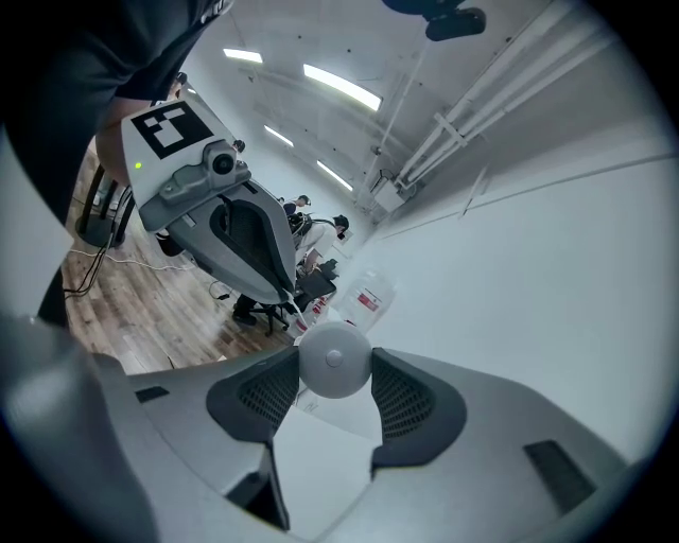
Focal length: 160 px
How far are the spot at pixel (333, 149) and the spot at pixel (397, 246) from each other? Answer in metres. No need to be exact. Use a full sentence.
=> The direct distance between the spot at pixel (333, 149) and the spot at pixel (397, 246) works out to 3.7m.
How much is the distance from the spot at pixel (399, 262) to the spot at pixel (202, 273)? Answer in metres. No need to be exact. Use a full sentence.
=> A string stretched from the spot at pixel (399, 262) to the spot at pixel (202, 273) would measure 2.3m.
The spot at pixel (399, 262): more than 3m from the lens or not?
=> No
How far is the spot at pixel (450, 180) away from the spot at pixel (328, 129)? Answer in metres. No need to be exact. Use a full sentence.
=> Measured in 3D, the distance from the spot at pixel (450, 180) to the spot at pixel (328, 129) is 3.2m.
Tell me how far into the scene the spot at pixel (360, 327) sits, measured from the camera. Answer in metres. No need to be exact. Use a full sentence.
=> Relative to the camera, the spot at pixel (360, 327) sits at a depth of 1.2m.
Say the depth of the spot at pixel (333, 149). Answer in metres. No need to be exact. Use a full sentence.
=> The distance between the lens and the spot at pixel (333, 149) is 3.9m.
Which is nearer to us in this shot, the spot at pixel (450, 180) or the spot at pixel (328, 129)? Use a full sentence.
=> Between the spot at pixel (450, 180) and the spot at pixel (328, 129), the one more in the foreground is the spot at pixel (450, 180).
